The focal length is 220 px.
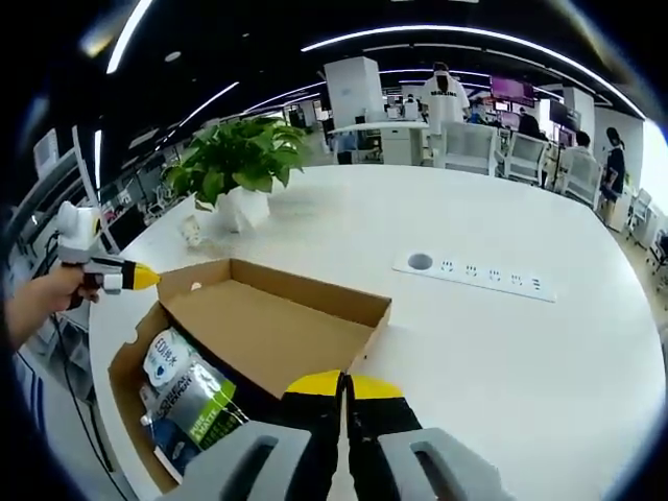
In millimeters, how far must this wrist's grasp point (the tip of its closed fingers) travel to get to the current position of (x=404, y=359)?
129

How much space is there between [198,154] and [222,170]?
7.8 centimetres

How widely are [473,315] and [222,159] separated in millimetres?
566

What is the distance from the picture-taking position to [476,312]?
25.6 centimetres

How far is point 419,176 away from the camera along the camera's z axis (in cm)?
67.5

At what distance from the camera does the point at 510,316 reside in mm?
235

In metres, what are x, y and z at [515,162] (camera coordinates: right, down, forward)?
(1.822, -1.134, 1.589)

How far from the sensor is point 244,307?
276 mm

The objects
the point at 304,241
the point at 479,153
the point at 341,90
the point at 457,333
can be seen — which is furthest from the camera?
the point at 341,90

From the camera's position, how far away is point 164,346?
211mm

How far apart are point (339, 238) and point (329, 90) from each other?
5491mm

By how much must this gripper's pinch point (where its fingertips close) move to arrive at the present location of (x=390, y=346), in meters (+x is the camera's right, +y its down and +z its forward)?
(0.046, 0.036, 0.121)

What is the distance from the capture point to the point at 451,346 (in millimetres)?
230

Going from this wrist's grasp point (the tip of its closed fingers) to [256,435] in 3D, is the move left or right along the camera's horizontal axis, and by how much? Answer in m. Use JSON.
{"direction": "left", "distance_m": 0.038}

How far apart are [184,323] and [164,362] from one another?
65mm

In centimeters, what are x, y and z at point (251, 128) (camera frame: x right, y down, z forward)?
(-21.4, -32.9, 40.7)

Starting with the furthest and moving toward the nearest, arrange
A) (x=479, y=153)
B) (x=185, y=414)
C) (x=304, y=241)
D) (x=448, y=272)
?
(x=479, y=153) → (x=304, y=241) → (x=448, y=272) → (x=185, y=414)

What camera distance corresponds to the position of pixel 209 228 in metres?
0.65

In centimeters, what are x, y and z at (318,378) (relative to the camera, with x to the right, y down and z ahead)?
(-1.1, 5.2, 9.7)

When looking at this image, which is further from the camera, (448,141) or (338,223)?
(448,141)

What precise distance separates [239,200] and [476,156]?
1.79 meters

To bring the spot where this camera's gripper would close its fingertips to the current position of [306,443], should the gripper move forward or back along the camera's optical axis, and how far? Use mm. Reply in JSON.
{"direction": "back", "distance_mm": 79}

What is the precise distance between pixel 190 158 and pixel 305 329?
396 millimetres

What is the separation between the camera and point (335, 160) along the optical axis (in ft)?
11.97

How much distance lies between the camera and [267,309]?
28.0cm
